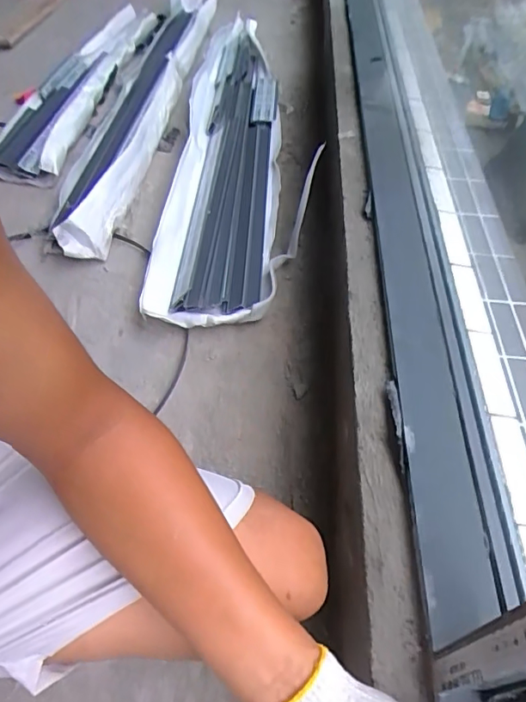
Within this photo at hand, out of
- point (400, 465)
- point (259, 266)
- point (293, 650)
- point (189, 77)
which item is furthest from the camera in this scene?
point (189, 77)

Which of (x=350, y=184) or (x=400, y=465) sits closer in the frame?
(x=400, y=465)

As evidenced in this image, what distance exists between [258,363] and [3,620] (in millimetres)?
678

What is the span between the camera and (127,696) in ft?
2.19

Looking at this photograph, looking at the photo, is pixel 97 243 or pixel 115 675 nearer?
pixel 115 675

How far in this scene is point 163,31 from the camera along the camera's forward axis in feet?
7.27

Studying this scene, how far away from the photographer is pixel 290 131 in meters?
1.59

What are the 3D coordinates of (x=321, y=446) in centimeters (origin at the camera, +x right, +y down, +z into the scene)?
(10.1, 16.7, 88.1)

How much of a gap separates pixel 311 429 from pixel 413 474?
0.31m

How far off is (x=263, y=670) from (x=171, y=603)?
0.268ft

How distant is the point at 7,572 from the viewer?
421 mm

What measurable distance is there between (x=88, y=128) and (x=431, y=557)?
5.152 feet

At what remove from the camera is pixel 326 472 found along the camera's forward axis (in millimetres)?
845

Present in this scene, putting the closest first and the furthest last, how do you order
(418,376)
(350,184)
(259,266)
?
(418,376)
(350,184)
(259,266)

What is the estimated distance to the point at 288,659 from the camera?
367mm

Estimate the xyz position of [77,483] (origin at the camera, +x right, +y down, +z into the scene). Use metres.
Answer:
(-0.144, 0.103, 0.393)

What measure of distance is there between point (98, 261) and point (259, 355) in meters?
0.47

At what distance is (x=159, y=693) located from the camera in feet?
2.19

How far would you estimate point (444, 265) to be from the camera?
0.84 metres

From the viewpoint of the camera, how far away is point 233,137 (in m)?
1.57

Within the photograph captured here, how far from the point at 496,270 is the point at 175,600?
1.04 m

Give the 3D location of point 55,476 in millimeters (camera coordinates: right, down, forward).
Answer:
(-165, 99, 402)

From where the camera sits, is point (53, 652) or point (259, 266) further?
point (259, 266)
